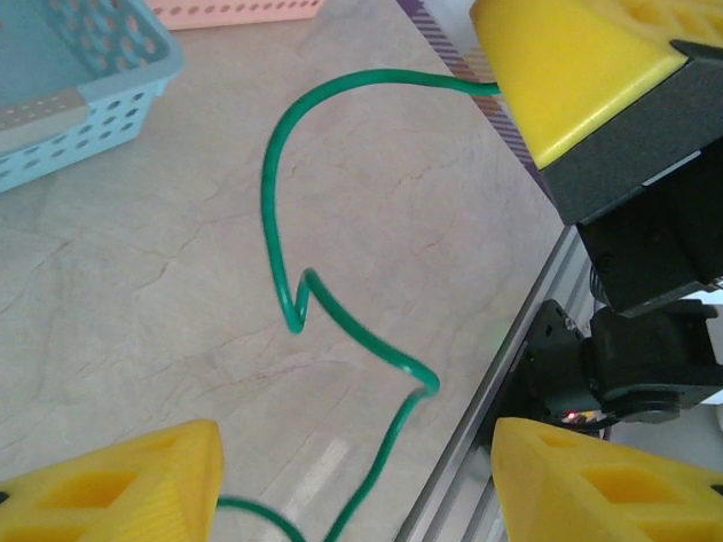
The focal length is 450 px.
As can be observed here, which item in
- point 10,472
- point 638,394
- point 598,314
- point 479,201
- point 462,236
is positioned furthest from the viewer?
point 479,201

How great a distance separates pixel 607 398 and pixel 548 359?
69mm

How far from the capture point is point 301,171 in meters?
0.370

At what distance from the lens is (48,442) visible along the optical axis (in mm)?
218

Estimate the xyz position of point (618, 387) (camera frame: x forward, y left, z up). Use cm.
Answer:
(32.2, -18.3, -8.4)

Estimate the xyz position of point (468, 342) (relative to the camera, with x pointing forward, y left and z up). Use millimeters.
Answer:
(407, -96, -64)

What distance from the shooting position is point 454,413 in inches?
14.49

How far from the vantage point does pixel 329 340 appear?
32.7 cm

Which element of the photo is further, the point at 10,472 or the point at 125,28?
the point at 125,28

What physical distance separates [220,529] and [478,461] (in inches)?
8.29

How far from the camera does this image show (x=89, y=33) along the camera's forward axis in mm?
271

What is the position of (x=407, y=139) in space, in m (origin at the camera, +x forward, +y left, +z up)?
(0.464, -0.047, 0.135)

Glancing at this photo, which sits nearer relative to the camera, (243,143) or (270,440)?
(270,440)

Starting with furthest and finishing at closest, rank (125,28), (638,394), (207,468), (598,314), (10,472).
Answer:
(598,314), (638,394), (125,28), (10,472), (207,468)

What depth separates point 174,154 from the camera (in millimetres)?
311

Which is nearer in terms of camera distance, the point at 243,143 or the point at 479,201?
the point at 243,143

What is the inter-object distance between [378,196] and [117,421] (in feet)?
0.886

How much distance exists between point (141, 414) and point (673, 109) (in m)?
0.265

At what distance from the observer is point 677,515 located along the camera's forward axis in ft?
0.189

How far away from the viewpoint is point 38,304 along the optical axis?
0.235m

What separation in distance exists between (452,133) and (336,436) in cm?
36.0

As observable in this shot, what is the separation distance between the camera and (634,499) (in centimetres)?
7.0

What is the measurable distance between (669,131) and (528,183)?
490 mm
